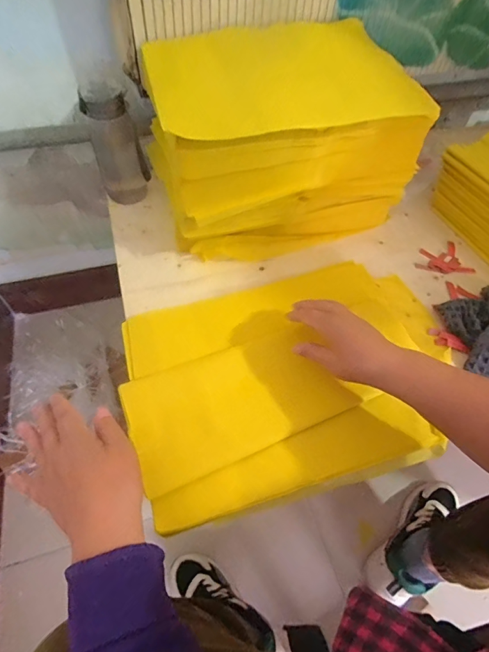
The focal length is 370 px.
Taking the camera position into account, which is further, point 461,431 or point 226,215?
point 226,215

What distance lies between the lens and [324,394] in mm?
429

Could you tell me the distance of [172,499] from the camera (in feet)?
1.21

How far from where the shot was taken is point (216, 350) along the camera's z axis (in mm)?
464

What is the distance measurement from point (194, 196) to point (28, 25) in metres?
0.44

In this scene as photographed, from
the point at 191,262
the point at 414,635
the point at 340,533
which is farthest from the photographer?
the point at 340,533

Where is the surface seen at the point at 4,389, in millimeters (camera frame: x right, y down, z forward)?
(-550, 146, 836)

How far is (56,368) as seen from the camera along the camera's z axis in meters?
0.90

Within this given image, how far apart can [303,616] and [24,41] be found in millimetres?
1100

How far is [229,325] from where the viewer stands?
488mm

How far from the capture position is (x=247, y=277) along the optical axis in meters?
0.57

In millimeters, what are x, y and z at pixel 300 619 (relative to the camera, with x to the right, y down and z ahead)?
(101, 527, 657)

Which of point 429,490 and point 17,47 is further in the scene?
point 429,490

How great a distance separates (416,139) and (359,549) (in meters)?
0.74

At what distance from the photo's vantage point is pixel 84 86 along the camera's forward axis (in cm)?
53.5

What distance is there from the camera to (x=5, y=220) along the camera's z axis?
809 mm

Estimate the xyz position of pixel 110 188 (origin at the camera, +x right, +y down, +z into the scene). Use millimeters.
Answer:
(-240, -246, 654)

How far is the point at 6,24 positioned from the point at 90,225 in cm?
37.8

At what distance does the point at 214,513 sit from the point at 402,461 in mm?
209

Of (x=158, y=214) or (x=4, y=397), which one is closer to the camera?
(x=158, y=214)

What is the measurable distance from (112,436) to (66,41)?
0.67 metres

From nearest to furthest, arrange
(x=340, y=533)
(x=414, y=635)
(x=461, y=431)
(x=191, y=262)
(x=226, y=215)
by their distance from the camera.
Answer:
(x=414, y=635) → (x=461, y=431) → (x=226, y=215) → (x=191, y=262) → (x=340, y=533)

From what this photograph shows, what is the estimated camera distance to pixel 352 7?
2.036ft
